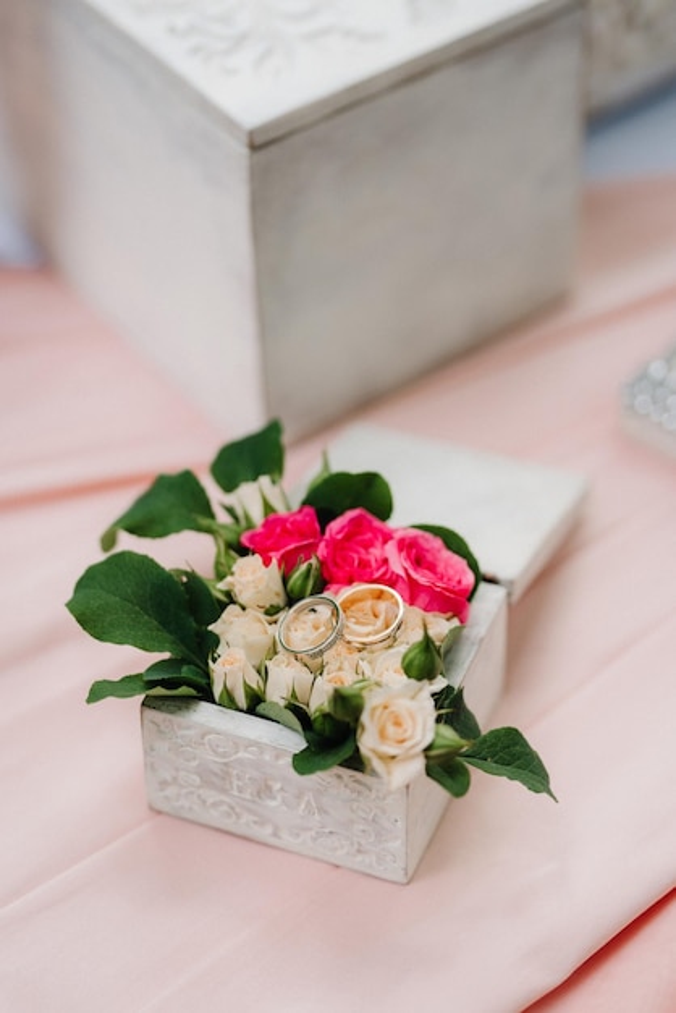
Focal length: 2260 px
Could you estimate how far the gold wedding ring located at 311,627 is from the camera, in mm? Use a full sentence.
In this image, the depth of the gold wedding ring located at 311,627 is roughly 657 millimetres.
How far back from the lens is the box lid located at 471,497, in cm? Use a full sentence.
The box lid located at 471,497 appears at a camera distance of 77.2 centimetres.
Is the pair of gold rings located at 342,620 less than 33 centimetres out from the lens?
no
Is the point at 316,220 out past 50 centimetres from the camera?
yes
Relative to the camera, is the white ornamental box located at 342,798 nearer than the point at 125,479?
yes
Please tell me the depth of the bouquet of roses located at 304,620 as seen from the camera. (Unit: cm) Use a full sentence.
The camera sees the bouquet of roses located at 304,620 at a depth of 66.1 centimetres.
